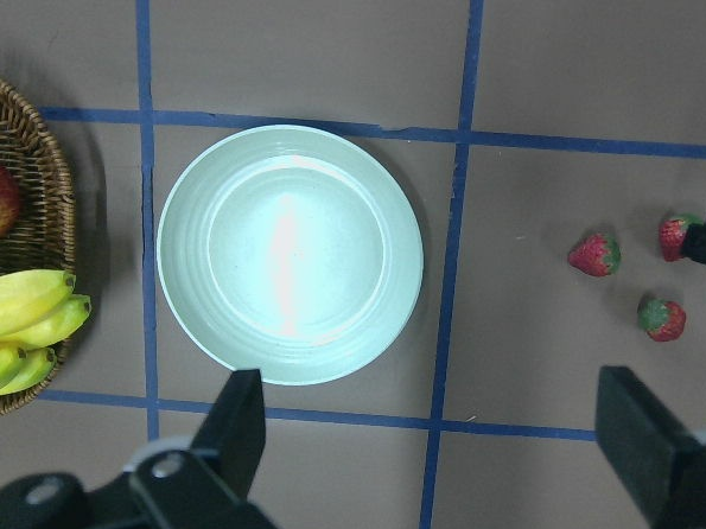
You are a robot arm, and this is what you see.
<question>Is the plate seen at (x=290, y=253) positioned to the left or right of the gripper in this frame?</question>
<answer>left</answer>
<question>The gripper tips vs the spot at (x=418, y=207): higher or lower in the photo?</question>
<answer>lower</answer>
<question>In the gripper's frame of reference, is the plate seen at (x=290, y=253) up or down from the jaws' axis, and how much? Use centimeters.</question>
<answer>2.4 centimeters down</answer>
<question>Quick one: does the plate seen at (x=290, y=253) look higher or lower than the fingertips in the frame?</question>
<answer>higher</answer>
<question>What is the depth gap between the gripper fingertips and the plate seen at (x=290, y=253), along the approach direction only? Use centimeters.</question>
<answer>27.0 centimeters</answer>
